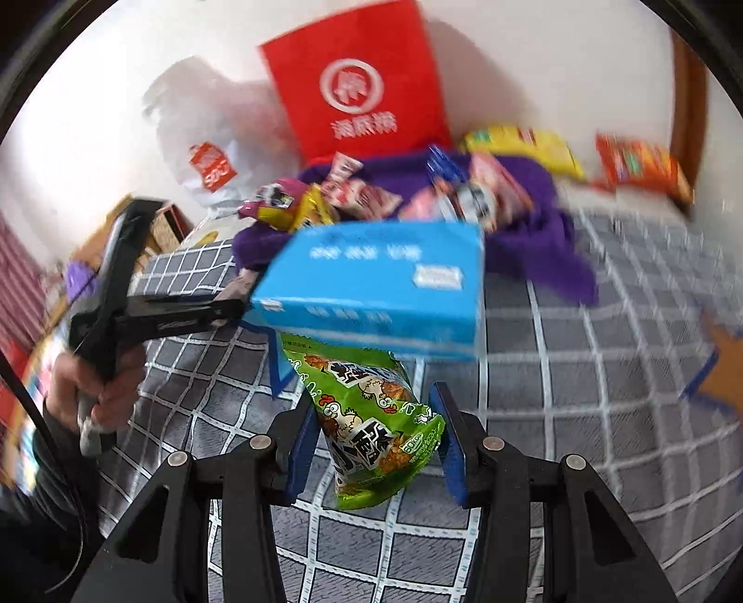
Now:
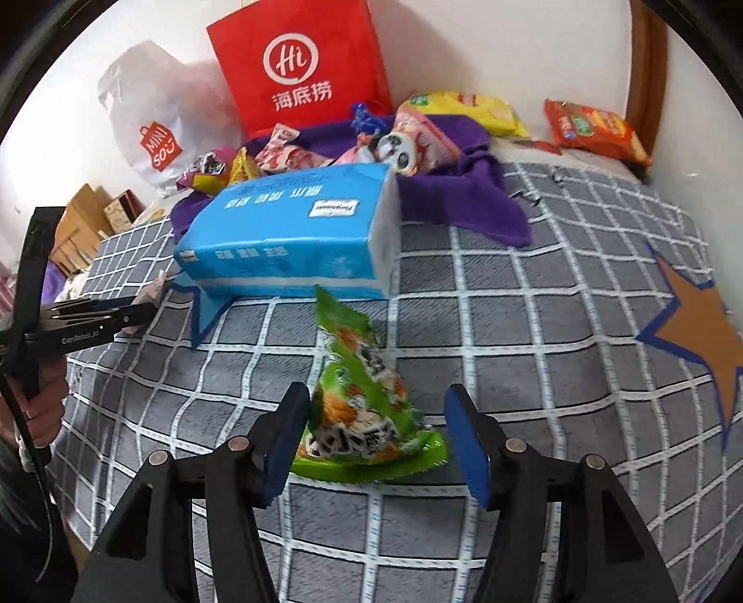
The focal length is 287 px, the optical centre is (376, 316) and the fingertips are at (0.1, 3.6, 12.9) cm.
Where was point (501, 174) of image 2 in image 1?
[572, 229]
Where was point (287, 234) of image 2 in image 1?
[392, 302]
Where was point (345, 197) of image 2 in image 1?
[446, 264]
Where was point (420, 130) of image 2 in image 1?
[500, 182]
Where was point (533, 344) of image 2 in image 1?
[600, 403]
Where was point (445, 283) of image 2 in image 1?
[527, 343]
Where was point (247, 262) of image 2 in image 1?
[341, 320]
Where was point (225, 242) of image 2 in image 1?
[319, 298]
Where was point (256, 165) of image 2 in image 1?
[324, 200]
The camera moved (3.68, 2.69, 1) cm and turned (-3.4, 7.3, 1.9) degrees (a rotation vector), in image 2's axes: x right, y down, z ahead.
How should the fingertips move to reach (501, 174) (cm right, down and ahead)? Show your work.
Same point in image 1: (572, 229)
Lens distortion: too large to triangulate
Depth by eye ≈ 21.0 cm
Right of the camera ≈ 10.8 cm
Down from the camera ≈ -12.3 cm
Offset = (right, down, depth) - fingertips = (10.8, -12.3, 21.0) - (0.1, 3.6, 12.9) = (10.7, -15.9, 8.1) cm
Between the fingers? no
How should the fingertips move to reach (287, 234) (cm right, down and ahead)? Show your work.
Same point in image 1: (392, 302)
Lens distortion: too large to triangulate
Depth by eye ≈ 14.7 cm
Right of the camera ≈ -4.9 cm
Down from the camera ≈ -4.4 cm
Offset = (right, down, depth) - fingertips = (-4.9, -4.4, 14.7) - (0.1, 3.6, 12.9) = (-5.0, -8.0, 1.8) cm
Between the fingers? no
